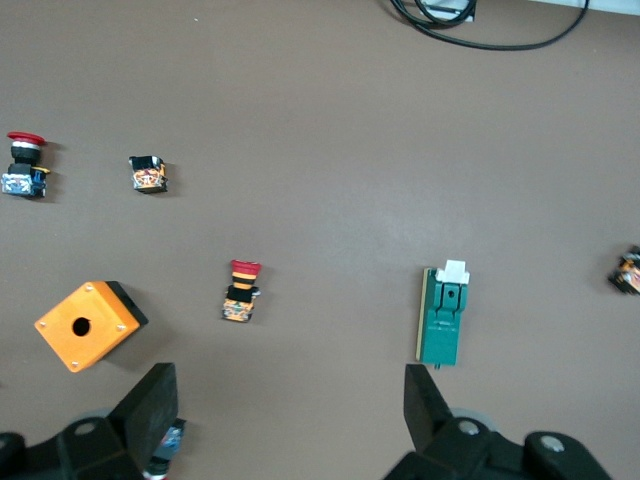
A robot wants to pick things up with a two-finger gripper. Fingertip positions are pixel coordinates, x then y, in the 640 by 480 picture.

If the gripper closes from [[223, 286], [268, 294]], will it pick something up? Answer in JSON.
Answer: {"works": true}

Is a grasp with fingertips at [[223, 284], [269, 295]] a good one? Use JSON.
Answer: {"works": true}

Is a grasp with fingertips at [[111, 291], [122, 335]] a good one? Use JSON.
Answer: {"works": false, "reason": "too_narrow"}

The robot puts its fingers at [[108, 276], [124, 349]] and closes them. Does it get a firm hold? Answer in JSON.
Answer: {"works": true}

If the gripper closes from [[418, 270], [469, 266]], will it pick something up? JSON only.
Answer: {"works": false, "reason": "off_balance"}

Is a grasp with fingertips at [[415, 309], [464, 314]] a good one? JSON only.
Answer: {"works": true}

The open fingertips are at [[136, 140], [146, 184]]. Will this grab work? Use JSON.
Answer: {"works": false, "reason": "finger_hits_object"}

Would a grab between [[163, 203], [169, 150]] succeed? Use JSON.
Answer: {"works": true}

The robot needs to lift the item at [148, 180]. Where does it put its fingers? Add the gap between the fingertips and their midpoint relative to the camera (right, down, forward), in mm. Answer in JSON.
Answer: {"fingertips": [[130, 177], [175, 175]], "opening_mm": 58, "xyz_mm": [-221, -88, 503]}

